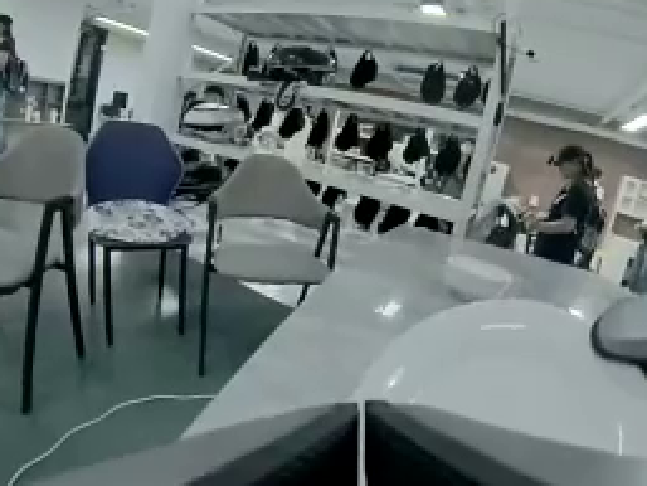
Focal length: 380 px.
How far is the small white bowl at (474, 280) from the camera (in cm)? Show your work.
Actual span ≈ 10.1 cm
Edges: (446, 276), (512, 276)
Span in the image = 512 − 446 = 66 px
Depth = focal length × actual span / span in the image = 380 × 10.1 / 66 = 58.2 cm
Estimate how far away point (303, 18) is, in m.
1.985
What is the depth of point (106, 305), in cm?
127.6
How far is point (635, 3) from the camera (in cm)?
237.5
